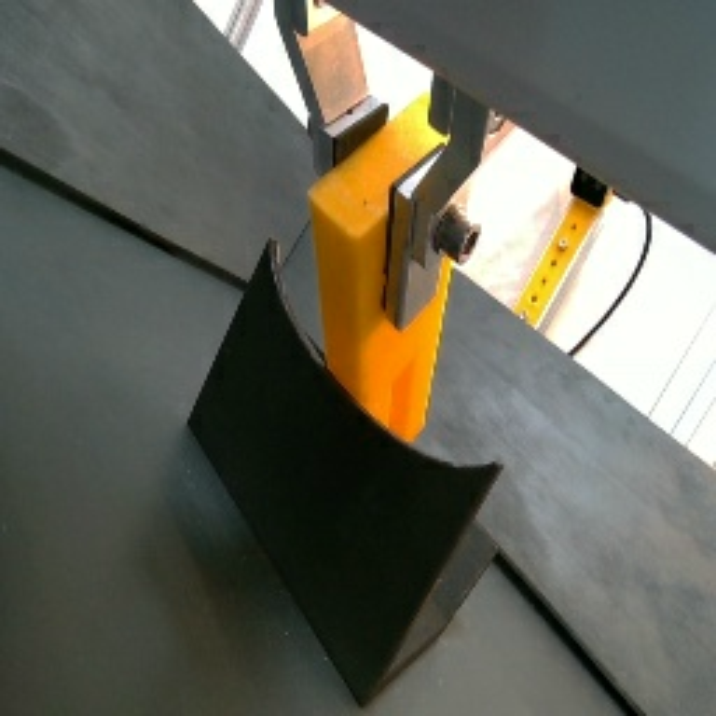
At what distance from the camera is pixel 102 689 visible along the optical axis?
0.315 feet

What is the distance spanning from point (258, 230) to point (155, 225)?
0.442ft

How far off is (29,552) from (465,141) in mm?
127

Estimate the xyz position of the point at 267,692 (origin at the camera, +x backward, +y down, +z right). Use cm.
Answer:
(-12.3, 7.0, -2.3)

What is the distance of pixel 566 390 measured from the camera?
1.406 ft

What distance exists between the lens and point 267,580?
0.16m

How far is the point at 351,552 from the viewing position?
0.15 m

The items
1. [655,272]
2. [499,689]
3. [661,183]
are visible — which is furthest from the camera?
[655,272]

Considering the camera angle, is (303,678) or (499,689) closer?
(303,678)

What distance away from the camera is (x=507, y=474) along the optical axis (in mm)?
373

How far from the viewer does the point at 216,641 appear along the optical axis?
4.92 inches

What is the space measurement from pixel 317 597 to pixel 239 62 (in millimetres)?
472

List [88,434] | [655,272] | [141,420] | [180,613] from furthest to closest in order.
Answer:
[655,272]
[141,420]
[88,434]
[180,613]

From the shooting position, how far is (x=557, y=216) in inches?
22.88

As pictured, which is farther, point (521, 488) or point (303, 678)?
point (521, 488)

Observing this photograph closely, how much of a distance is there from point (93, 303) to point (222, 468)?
10.7cm

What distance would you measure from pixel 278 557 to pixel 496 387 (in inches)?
12.30

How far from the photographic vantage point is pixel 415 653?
0.17 metres

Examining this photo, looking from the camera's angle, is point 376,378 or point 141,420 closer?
point 376,378

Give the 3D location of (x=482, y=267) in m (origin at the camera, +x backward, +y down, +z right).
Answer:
(-0.627, -0.101, 0.190)

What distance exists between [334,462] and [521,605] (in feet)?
0.73

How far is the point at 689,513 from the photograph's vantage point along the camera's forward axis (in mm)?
358

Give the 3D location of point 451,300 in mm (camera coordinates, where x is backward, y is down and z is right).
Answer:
(-497, -51, 116)
